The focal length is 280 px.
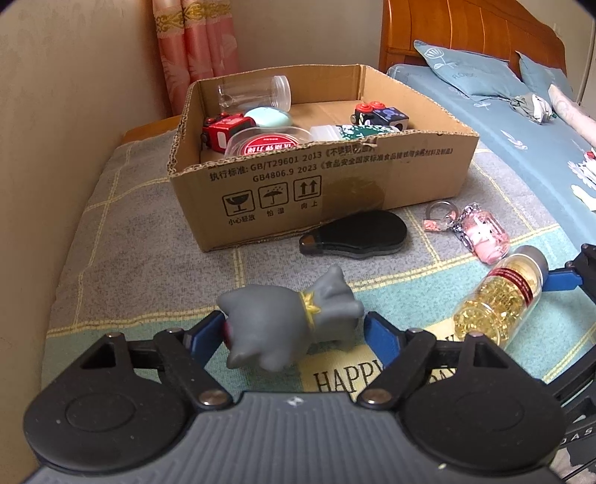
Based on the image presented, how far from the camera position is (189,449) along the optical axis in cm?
3.9

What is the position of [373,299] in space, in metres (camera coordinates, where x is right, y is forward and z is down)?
(0.055, 0.187, 0.034)

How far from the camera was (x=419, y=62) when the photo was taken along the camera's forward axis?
1032 millimetres

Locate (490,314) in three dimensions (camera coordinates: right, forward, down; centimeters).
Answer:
(12.0, 13.6, 4.0)

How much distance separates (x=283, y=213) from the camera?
203 millimetres

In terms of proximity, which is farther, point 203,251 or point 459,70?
point 459,70

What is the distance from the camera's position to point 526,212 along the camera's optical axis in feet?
0.788

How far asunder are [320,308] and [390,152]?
0.400ft

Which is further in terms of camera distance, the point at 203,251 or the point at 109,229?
the point at 109,229

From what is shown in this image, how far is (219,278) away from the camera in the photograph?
0.659 feet

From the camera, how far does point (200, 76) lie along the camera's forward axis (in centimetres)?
56.9

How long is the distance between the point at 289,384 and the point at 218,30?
850 millimetres

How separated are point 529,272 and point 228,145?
24.9cm

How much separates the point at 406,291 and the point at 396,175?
90 millimetres

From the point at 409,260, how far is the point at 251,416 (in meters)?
0.186

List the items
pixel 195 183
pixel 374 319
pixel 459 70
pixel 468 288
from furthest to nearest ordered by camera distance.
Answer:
pixel 459 70 → pixel 468 288 → pixel 195 183 → pixel 374 319

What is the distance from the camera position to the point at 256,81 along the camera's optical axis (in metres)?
0.318

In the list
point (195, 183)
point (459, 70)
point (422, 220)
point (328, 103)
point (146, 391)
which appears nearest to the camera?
point (146, 391)

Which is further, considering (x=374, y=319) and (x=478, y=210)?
(x=478, y=210)

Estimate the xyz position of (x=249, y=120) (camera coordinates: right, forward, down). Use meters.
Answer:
(-0.047, 0.265, -0.135)

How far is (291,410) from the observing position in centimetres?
5.4

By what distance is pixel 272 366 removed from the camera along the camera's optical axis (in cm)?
12.6

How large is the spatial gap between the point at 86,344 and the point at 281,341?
0.161m
